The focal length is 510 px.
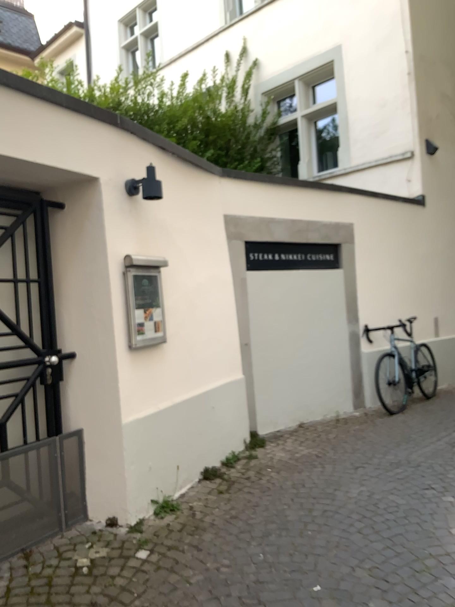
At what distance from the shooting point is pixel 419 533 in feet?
9.37

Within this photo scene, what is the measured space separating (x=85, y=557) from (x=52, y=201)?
2089mm

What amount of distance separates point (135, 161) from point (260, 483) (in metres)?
2.42

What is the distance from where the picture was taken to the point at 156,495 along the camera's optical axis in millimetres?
3303

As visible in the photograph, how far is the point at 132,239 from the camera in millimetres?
3299

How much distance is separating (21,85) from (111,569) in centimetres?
253

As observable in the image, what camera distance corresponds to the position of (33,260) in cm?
313

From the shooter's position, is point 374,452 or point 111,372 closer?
point 111,372

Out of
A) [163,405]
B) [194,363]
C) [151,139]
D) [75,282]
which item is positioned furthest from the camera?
[194,363]

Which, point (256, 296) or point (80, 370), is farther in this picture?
point (256, 296)

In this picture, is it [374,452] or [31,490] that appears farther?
[374,452]

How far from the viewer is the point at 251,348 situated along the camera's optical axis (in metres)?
4.92

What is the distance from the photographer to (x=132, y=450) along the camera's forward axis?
311 centimetres

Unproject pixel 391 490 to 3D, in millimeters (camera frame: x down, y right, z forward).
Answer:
(1266, 1089, 3420)

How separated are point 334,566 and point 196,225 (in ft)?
8.82

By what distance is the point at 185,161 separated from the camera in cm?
412

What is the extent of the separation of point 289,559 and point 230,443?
1.72m

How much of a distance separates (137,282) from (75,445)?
1083 millimetres

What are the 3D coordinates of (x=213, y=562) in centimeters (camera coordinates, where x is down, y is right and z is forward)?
(136, -8, 268)

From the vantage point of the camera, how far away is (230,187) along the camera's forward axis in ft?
15.5

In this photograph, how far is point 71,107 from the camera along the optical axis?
2934 millimetres

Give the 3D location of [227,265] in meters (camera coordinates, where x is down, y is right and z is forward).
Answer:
(-0.33, -0.01, 4.69)

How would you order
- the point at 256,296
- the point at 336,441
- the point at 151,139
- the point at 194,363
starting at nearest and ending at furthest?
1. the point at 151,139
2. the point at 194,363
3. the point at 336,441
4. the point at 256,296
